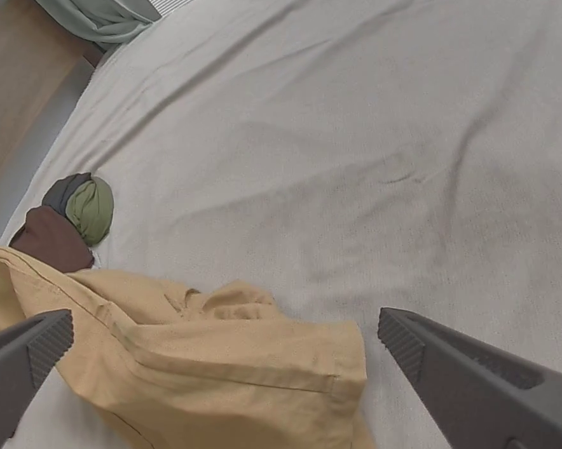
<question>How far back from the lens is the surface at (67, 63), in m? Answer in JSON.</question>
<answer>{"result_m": 1.022}</answer>
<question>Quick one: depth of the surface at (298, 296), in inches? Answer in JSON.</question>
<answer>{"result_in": 13.0}</answer>
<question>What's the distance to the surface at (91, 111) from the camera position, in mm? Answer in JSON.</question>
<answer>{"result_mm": 877}</answer>
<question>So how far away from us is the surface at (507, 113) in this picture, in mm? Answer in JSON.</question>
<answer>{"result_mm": 296}</answer>
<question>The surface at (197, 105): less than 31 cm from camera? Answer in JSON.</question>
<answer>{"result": false}</answer>
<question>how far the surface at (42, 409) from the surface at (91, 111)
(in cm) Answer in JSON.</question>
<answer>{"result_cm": 83.9}</answer>
